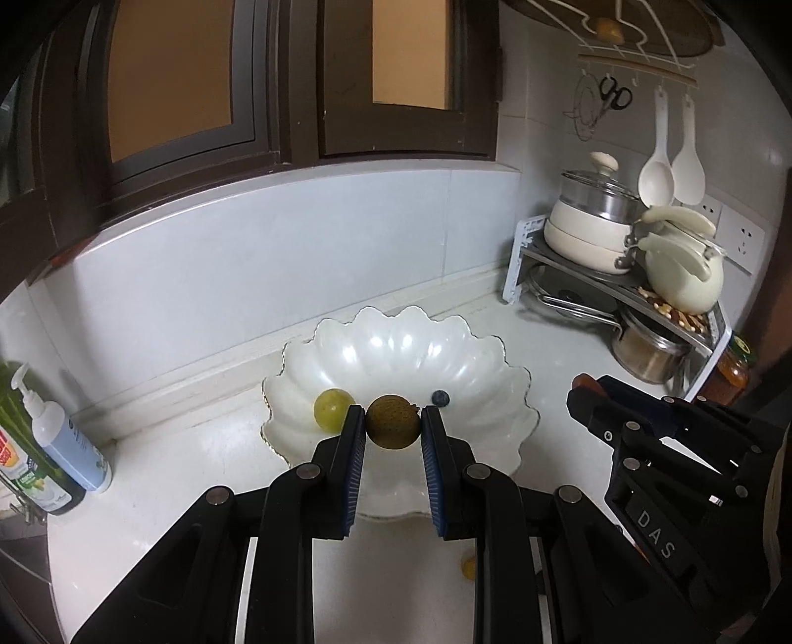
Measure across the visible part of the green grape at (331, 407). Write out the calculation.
Physical span ≈ 4.7 cm
Opposite edges: (321, 428), (341, 389)
Span in the image = √((341 − 321)² + (428 − 389)²) = 44 px
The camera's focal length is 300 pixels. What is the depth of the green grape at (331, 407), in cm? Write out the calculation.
Distance from the camera = focal length × physical span / span in the image = 300 × 4.7 / 44 = 32.0 cm
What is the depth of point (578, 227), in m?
0.382
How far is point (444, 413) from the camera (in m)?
0.344
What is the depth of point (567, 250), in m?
0.410
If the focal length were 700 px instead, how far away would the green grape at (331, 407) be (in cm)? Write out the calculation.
Distance from the camera = focal length × physical span / span in the image = 700 × 4.7 / 44 = 74.8 cm
